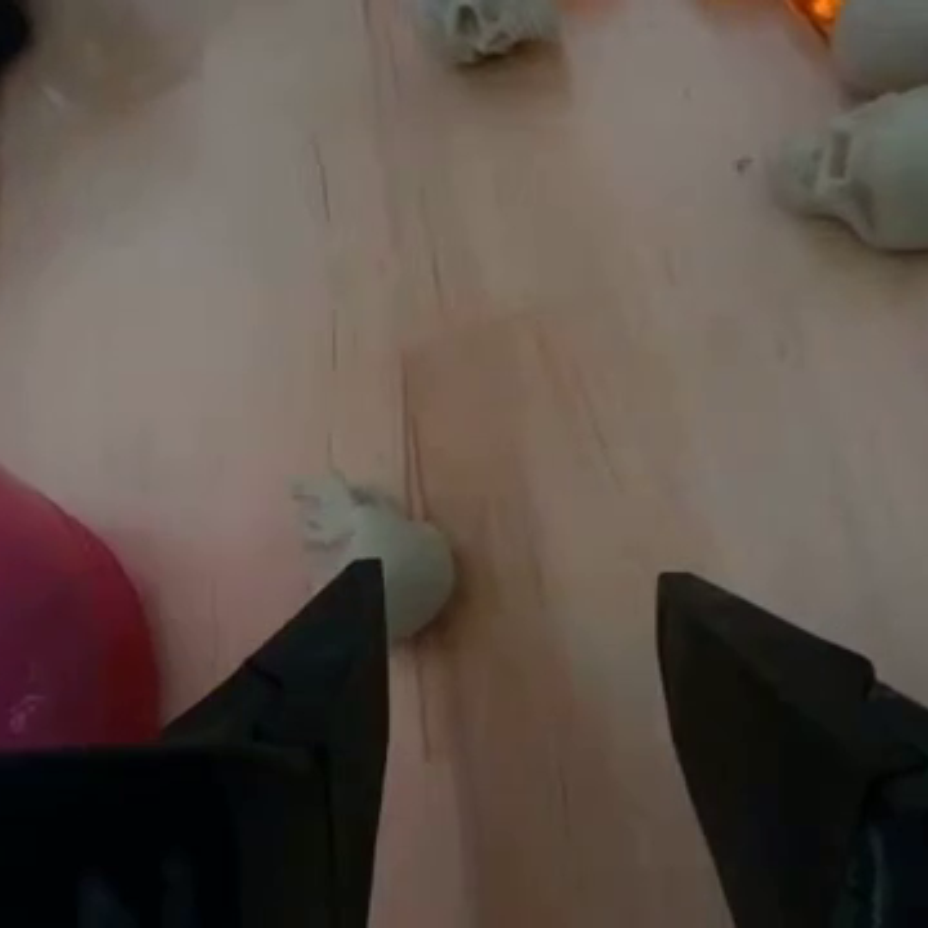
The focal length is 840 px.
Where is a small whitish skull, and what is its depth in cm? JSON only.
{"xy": [893, 171], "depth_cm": 11.7}
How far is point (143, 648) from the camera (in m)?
0.150
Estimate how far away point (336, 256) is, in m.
0.174
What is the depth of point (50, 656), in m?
0.121
